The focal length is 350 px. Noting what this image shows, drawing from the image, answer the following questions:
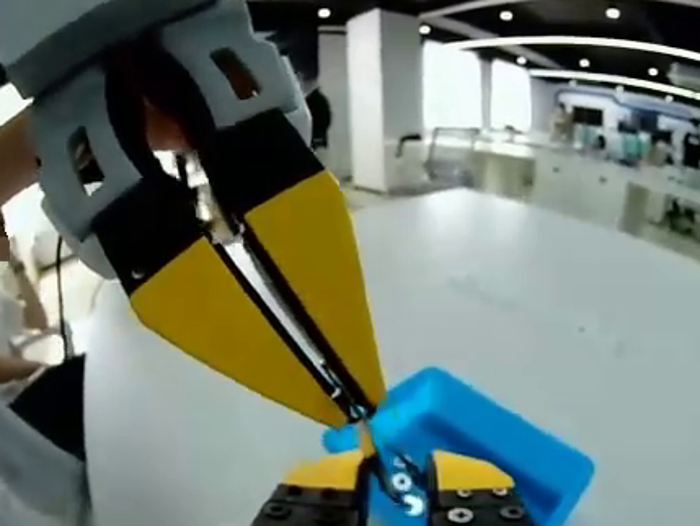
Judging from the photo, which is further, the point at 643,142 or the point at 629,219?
the point at 643,142

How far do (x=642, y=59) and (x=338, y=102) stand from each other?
15.508 feet

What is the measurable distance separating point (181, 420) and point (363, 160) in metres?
4.051

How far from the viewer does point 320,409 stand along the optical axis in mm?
77

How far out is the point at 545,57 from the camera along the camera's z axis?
435.3 centimetres

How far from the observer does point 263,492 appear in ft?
0.782

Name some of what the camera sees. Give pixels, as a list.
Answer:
- washer (410, 503)
- tweezers (278, 306)

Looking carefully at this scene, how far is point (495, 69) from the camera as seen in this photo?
4.478 meters

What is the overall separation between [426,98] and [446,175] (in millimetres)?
2077

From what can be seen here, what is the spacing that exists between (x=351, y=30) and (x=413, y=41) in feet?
2.618

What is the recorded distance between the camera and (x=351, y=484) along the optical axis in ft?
0.257

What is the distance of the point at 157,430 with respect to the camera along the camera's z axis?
298mm

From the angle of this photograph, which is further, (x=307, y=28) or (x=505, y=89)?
(x=505, y=89)

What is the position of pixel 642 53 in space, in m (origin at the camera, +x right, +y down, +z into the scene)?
(4.134, -3.268, 2.997)

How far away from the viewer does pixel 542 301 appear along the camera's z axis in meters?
0.470

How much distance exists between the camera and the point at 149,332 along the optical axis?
1.550ft

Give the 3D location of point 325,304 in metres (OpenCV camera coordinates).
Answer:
(-0.006, 0.010, 0.080)

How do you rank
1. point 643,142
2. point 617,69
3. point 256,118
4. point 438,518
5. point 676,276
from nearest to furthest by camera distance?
point 438,518, point 256,118, point 676,276, point 643,142, point 617,69
